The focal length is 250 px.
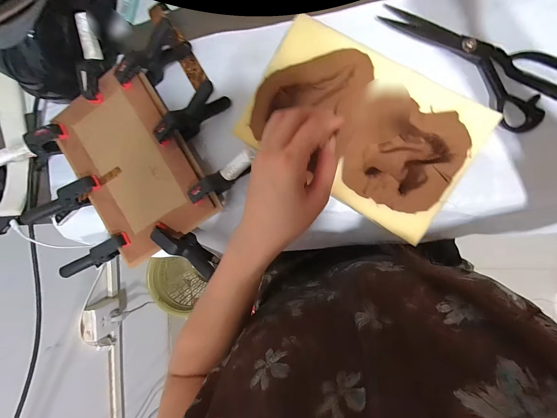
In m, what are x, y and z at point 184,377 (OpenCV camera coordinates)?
(-0.111, 0.199, 0.301)

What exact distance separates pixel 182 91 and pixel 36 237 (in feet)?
1.160

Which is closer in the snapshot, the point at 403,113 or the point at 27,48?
the point at 403,113

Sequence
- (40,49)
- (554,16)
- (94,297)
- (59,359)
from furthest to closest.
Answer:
(94,297) > (59,359) > (40,49) > (554,16)

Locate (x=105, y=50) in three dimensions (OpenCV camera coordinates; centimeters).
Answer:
(-24.5, -22.4, 36.1)

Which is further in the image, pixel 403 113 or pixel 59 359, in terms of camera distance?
pixel 59 359

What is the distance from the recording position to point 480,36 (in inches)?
12.96

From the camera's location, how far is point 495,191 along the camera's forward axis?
0.327m

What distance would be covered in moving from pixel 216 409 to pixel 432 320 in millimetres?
178

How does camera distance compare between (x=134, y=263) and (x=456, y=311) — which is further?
(x=134, y=263)

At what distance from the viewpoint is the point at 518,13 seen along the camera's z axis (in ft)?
1.046

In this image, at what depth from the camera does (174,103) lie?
39.9cm

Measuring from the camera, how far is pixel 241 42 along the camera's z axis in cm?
36.8

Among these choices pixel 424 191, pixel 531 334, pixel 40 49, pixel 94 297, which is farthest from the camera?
pixel 94 297

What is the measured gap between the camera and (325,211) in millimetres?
365

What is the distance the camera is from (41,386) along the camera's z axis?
594 mm

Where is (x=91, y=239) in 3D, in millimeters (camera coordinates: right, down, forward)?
(-337, 55, 460)

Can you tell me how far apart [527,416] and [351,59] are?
319 millimetres

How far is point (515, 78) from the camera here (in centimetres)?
31.5

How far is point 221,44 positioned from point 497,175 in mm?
418

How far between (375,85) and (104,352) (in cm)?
96.3

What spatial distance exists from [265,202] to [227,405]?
16.0 cm

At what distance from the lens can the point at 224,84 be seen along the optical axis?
1.224 ft
